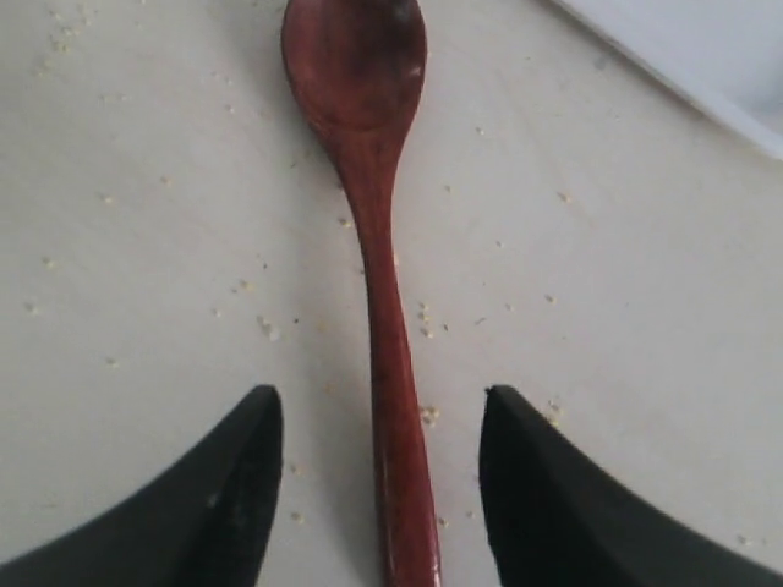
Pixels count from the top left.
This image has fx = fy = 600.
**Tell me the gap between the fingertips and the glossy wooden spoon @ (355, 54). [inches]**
4.1 inches.

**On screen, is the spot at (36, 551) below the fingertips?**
Yes.

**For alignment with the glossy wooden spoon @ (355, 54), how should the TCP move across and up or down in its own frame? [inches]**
0.3 inches to the left and 2.7 inches up.

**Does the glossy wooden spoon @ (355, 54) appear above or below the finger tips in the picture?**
Above.

